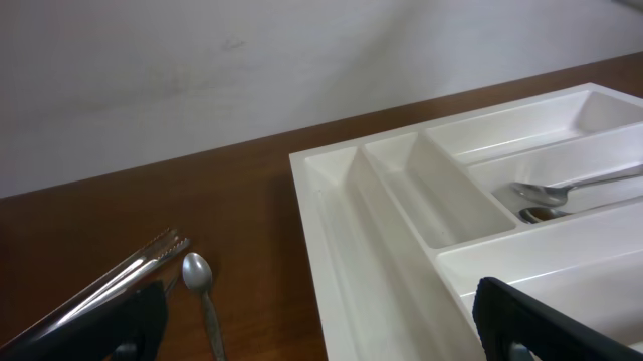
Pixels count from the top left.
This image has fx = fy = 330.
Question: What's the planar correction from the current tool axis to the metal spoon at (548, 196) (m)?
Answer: 0.242 m right, 0.094 m down

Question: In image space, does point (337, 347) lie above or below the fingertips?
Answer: below

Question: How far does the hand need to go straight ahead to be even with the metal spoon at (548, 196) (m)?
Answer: 0.234 m

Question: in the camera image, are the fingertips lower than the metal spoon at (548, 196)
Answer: yes

